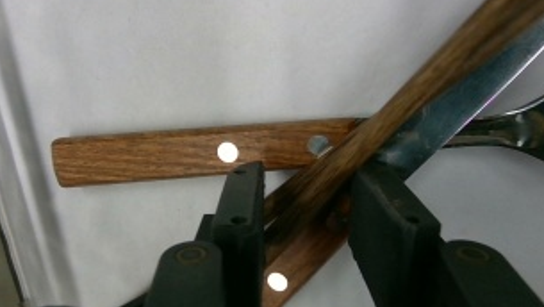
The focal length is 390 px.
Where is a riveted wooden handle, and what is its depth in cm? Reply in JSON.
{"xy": [111, 159], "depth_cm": 12.3}
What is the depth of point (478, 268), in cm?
6.3
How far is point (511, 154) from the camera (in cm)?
10.9
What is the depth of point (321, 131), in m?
0.110
